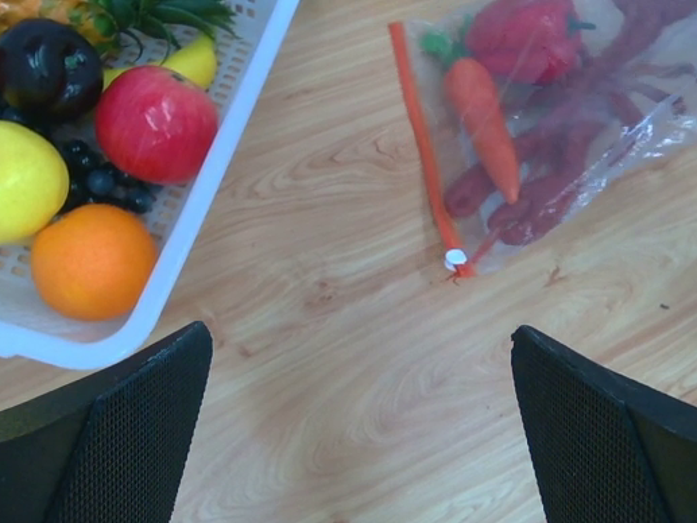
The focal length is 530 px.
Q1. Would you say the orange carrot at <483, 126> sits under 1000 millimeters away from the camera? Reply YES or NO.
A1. YES

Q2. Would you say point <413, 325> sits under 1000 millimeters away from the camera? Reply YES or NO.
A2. YES

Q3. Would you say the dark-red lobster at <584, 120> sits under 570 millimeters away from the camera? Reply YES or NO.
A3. YES

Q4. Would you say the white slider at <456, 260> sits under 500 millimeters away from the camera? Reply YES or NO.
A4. YES

